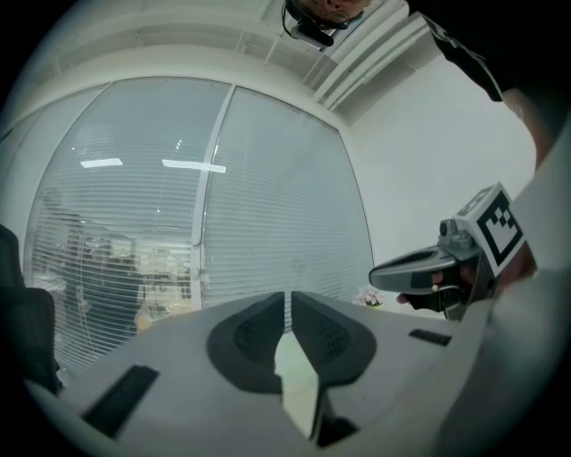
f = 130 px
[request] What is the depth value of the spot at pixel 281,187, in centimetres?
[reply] approximately 65 cm
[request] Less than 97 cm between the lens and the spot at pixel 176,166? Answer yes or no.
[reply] yes
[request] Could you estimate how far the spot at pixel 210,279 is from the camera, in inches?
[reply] approximately 16 in
